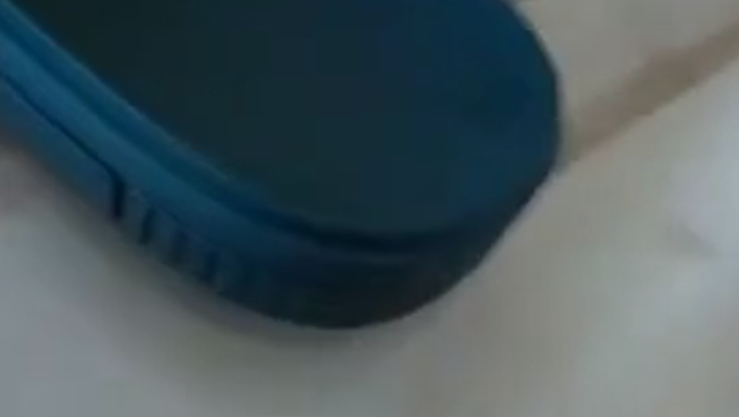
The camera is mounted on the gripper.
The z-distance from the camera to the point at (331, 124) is 14 cm.
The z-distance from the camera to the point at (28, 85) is 14 cm.
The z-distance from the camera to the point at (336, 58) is 15 cm.
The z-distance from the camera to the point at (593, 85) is 24 cm.
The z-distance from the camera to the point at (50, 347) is 14 cm.
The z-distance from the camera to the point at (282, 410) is 15 cm.
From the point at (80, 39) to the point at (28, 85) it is 1 cm.
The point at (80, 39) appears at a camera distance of 13 cm.
